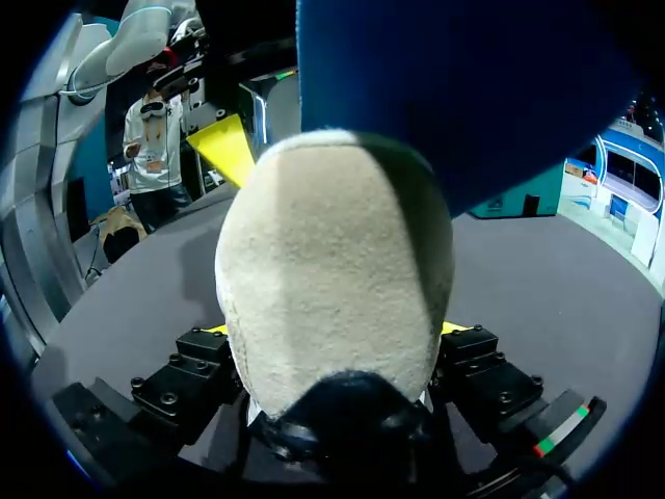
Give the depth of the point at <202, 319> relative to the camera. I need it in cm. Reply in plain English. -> Relative to the camera, the point at <202, 319> sits at a depth of 14.9 centimetres.
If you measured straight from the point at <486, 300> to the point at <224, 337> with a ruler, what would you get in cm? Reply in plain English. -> The straight-line distance between the point at <486, 300> and the point at <224, 337> is 19.3 centimetres.
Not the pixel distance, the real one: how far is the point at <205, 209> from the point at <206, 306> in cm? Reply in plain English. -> The real-world distance between the point at <205, 209> and the point at <206, 306> is approximately 34.7 centimetres.
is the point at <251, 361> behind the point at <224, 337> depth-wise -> no
